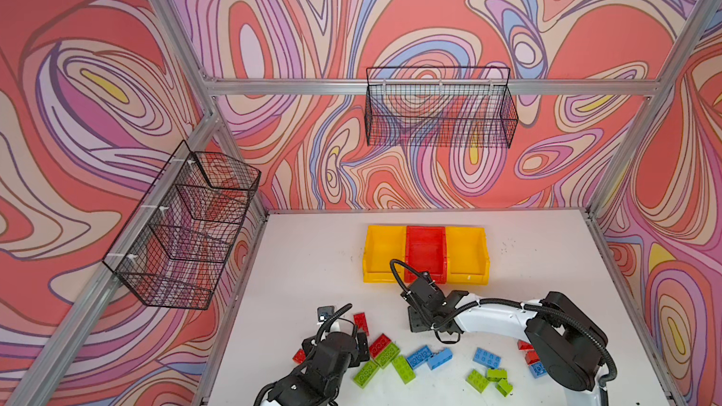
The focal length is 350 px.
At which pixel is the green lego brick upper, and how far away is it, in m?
(388, 353), 0.883 m
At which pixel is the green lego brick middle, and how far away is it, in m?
(405, 372), 0.859 m
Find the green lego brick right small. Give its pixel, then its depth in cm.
(499, 375), 85.1 cm
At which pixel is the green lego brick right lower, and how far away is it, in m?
(505, 388), 0.825 m
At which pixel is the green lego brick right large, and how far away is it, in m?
(480, 382), 0.840 m
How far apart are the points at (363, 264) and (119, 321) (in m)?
0.55
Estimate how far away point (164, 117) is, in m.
0.80
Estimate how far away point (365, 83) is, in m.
0.90
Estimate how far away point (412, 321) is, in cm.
85.7
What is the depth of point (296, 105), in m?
0.99
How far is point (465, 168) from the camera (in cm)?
116.9
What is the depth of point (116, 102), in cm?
66.4
